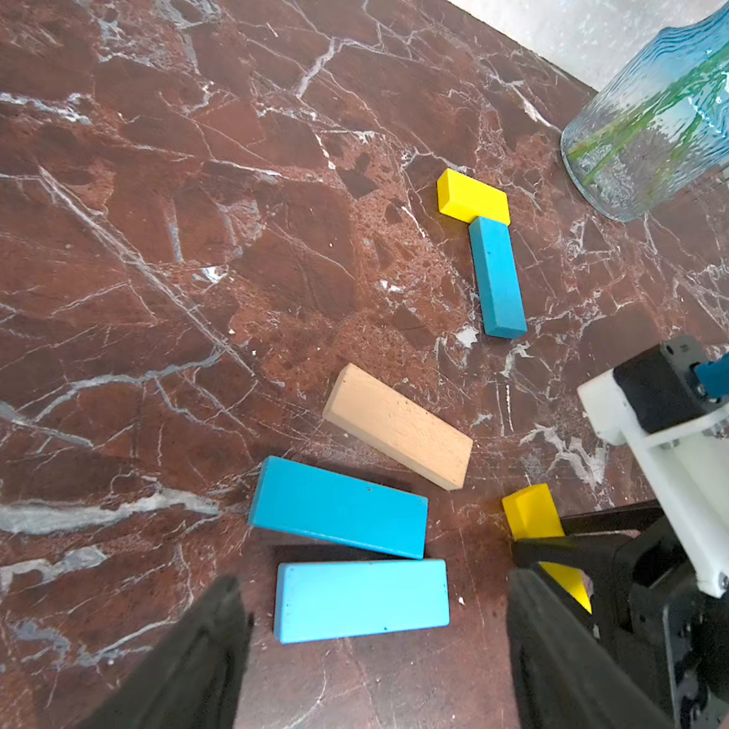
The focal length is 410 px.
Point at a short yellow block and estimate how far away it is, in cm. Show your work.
Location: (468, 198)
Edge pixels: (437, 187), (509, 218)
Apparent size = √((509 − 437)² + (218 − 187)²) = 78 px
Real size ≈ 6.5 cm
Distance = focal length × real size / apparent size = 410 × 6.5 / 78 = 34.2 cm
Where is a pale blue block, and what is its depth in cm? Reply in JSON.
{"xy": [335, 598], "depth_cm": 18.7}
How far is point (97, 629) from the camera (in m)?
0.16
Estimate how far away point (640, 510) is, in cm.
22.0
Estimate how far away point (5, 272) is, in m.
0.18
